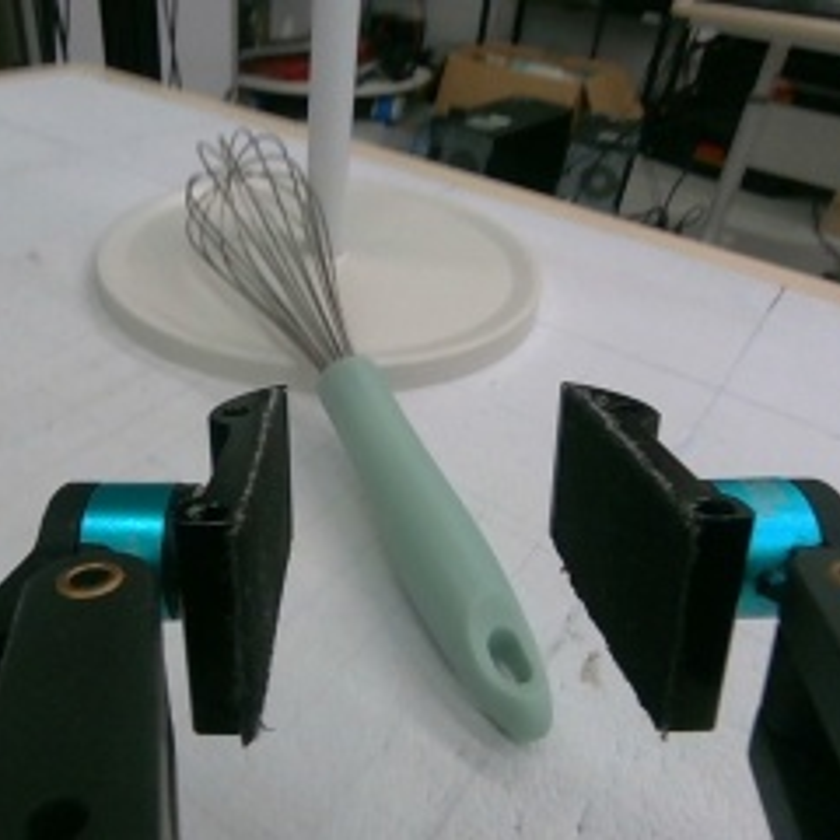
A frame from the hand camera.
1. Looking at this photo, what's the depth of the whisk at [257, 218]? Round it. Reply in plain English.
Maybe 39 centimetres.
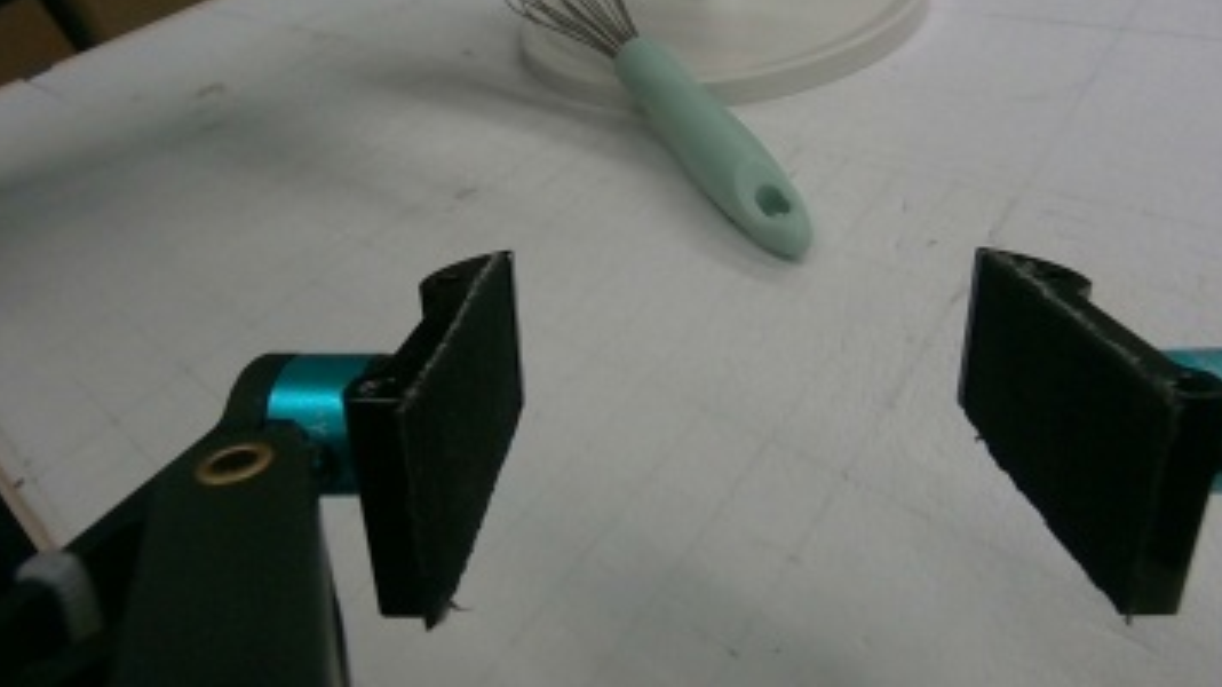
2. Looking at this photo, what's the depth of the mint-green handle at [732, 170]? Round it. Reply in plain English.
Maybe 24 centimetres.
